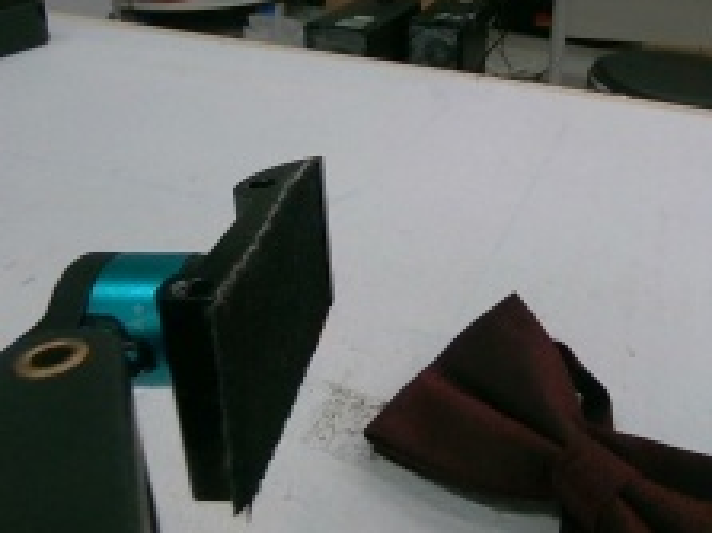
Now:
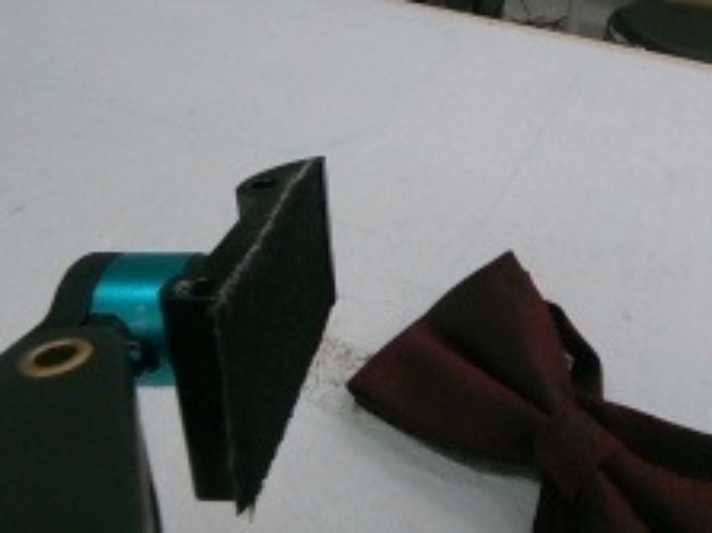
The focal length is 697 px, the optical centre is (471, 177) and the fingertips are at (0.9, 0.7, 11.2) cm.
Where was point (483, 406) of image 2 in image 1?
[499, 444]
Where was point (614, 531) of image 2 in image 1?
out of view
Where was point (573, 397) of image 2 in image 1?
[585, 429]
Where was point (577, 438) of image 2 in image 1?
[593, 469]
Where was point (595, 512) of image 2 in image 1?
out of view
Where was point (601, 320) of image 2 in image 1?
[607, 357]
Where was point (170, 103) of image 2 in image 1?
[171, 171]
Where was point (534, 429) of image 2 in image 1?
[550, 462]
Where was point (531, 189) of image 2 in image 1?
[529, 235]
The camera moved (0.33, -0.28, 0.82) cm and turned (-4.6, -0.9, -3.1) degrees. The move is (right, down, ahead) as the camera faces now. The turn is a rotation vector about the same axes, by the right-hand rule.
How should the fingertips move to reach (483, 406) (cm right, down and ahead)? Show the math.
Same point in image 1: (499, 444)
Lens distortion: small
With the camera's turn undone = (499, 444) rotated by (4.6, 0.9, 3.1) degrees = (496, 383)
Parallax in y = 383 - 406 = -23 px
Pixels from centre = 383 - 177 = 206 px
Depth = (focal length * move down - pixels from centre * move ahead) / parallax = (697 * (-0.28) - 206 * 0.82) / (-23) = (-195.16 - 168.92) / (-23) = -364.08 / (-23) = 15.8 cm
Right of the camera = (x - centre x) * depth / focal length = (483 - 471) * 15.8 / 697 = 0.3 cm
Down from the camera = (y - centre y) * depth / focal length = (406 - 177) * 15.8 / 697 = 5.2 cm
Offset = (right, down, depth) - fingertips = (0.3, 5.2, 15.8) - (0.9, 0.7, 11.2) = (-0.6, 4.5, 4.6) cm
Between the fingers? no
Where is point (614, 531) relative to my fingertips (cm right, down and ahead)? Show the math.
Same point in image 1: out of view, so can't triangulate
Estimated depth ~ 13.7 cm
Right of the camera = (x - centre x) * depth / focal length = (614 - 471) * 13.7 / 697 = 2.8 cm
Down from the camera = (y - centre y) * depth / focal length = (531 - 177) * 13.7 / 697 = 7.0 cm
Offset = (right, down, depth) - fingertips = (2.8, 7.0, 13.7) - (0.9, 0.7, 11.2) = (1.9, 6.3, 2.5) cm
Between the fingers? no
